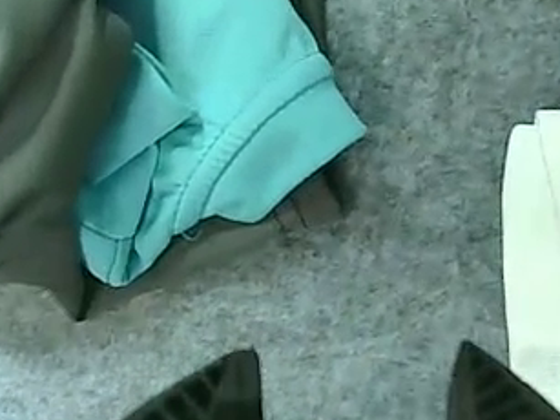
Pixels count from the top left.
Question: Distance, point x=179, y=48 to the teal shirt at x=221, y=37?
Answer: ~1.4 centimetres

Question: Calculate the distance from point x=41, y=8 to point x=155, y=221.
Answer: ~7.3 centimetres

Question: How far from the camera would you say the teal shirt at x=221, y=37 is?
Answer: ~23.9 centimetres

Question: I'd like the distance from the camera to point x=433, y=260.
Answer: ~26.0 centimetres

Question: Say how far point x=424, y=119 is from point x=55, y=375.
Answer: ~14.7 centimetres

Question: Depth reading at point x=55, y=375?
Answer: ~27.5 centimetres

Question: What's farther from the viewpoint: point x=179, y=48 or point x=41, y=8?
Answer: point x=179, y=48

